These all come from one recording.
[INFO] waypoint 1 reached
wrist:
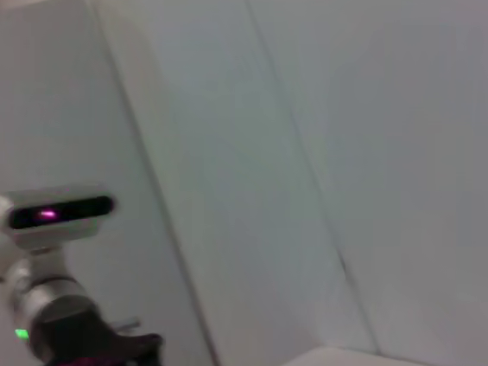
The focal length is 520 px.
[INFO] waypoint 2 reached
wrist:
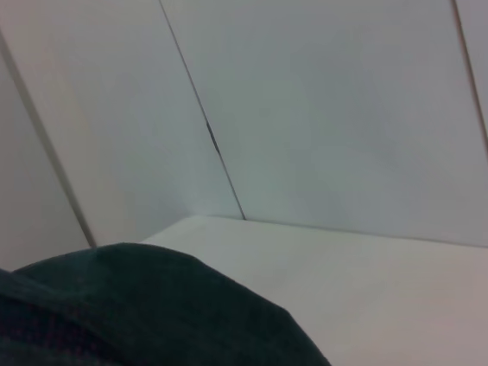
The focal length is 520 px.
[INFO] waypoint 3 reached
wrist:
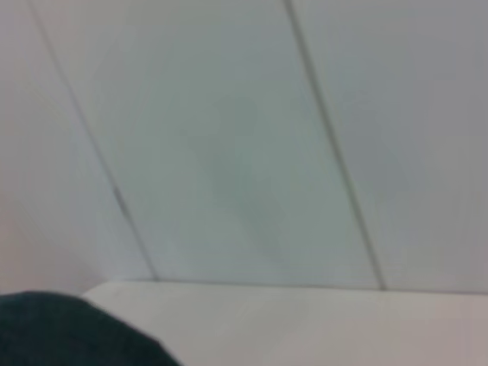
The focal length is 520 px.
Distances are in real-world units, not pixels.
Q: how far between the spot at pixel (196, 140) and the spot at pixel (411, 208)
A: 24.3 cm
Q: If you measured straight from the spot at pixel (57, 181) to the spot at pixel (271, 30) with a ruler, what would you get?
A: 47.9 cm
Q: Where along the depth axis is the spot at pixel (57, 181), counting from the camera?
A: 80.2 cm
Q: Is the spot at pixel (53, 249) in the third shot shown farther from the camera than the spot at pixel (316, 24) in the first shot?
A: yes
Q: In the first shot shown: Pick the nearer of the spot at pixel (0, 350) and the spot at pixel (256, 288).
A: the spot at pixel (256, 288)
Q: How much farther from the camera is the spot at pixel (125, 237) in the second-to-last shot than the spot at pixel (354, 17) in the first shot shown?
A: 57.0 cm
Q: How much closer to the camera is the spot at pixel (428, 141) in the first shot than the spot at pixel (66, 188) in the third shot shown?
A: 24.5 cm
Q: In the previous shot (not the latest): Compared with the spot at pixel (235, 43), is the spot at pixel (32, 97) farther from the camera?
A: yes
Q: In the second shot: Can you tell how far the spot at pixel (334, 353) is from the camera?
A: 43.2 cm
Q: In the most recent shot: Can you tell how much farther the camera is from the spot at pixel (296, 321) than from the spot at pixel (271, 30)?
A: 8.3 cm
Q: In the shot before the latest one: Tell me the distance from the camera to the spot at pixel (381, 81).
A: 47.4 cm
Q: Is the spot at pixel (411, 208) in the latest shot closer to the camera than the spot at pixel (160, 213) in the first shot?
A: yes
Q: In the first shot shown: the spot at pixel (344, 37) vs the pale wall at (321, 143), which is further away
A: the pale wall at (321, 143)
